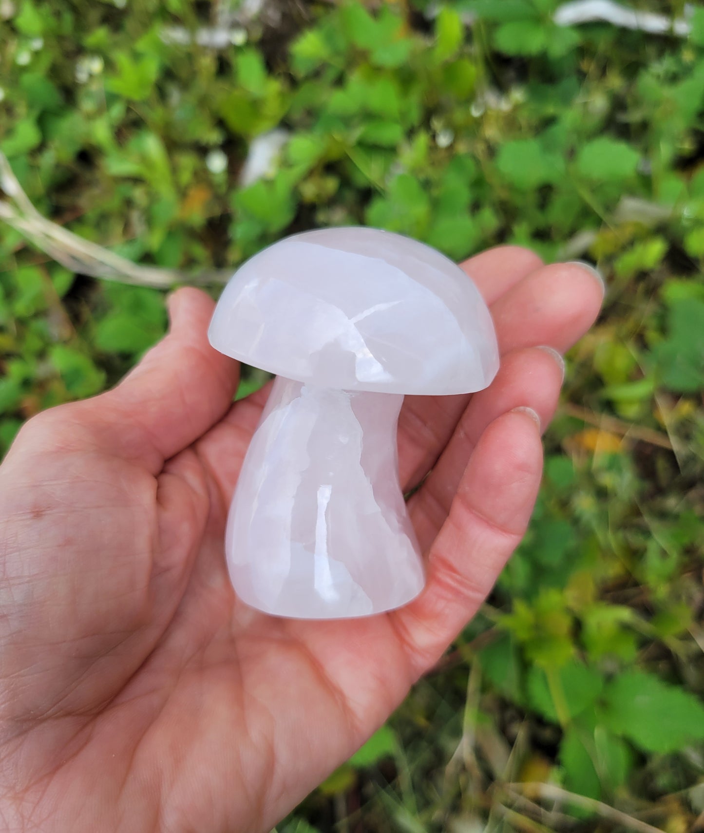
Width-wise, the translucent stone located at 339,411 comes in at 2.3 inches.
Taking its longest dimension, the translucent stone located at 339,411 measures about 3.3 inches.
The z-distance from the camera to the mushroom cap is 6.7 inches.
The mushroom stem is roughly 1.5 inches across.
